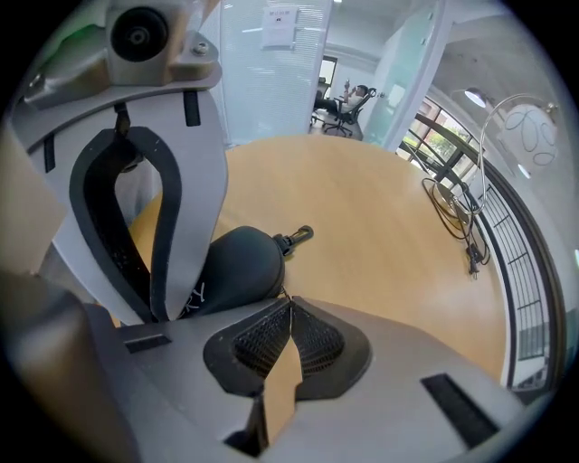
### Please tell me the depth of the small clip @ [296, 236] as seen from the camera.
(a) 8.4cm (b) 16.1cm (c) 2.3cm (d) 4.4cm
(b)

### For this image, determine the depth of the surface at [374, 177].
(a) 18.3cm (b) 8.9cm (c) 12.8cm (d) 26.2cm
(d)

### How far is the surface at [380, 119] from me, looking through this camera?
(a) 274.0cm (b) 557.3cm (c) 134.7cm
(c)

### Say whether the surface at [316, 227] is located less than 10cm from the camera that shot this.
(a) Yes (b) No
(b)

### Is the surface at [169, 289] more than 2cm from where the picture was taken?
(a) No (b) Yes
(b)

